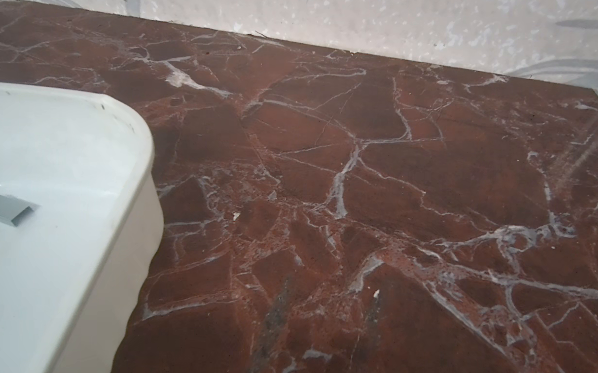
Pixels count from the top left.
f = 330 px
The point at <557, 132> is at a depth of 12 in.
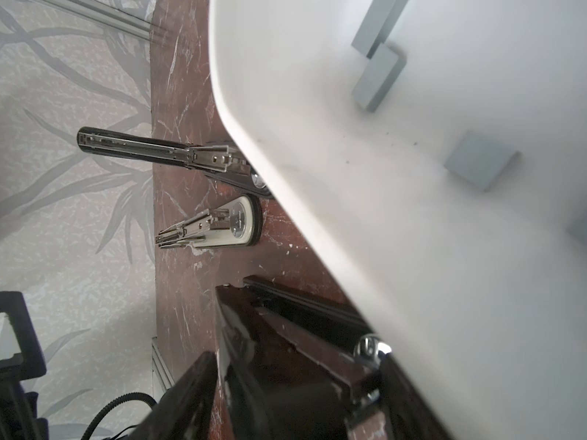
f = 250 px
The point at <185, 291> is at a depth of 15 in.
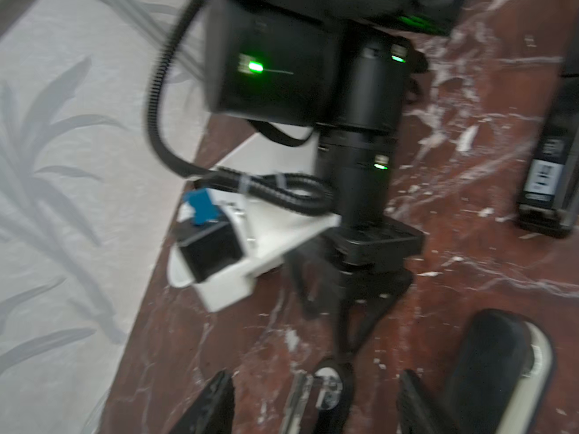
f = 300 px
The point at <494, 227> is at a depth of 8 in.
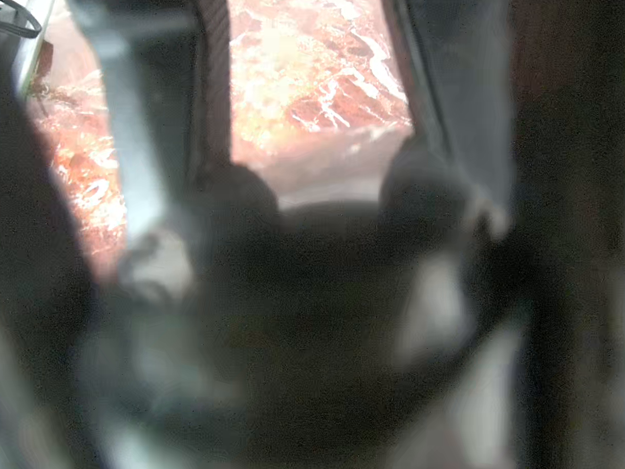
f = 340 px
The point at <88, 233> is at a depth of 7 in.
